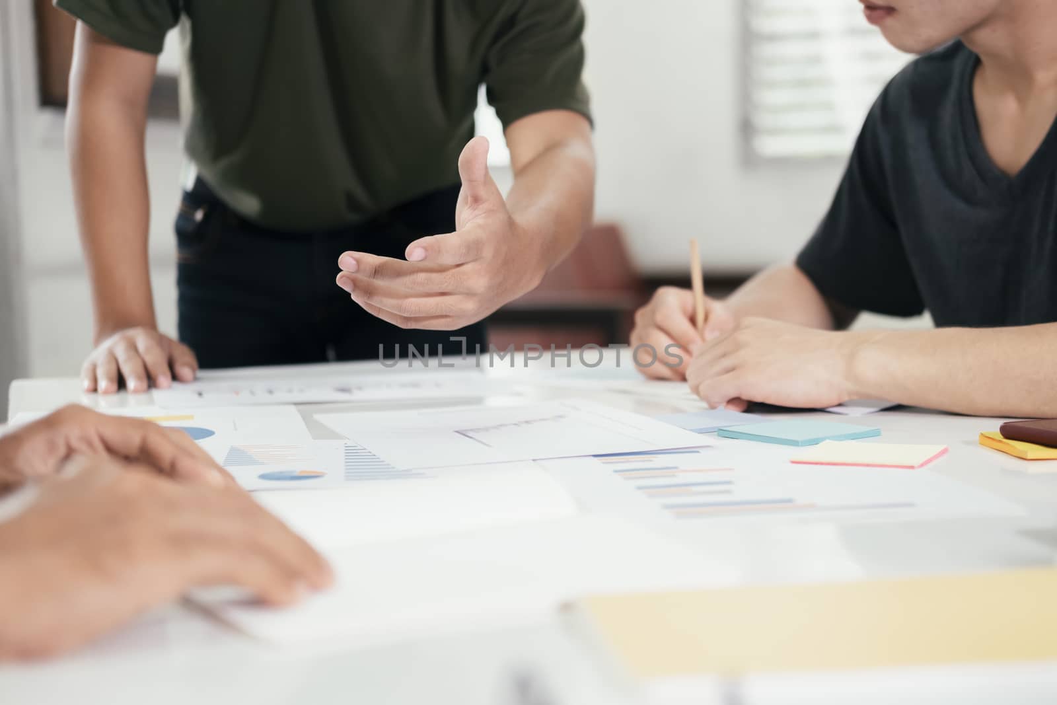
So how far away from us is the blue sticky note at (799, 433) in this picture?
~1022mm
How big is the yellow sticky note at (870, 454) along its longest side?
~98mm
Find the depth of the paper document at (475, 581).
~707mm
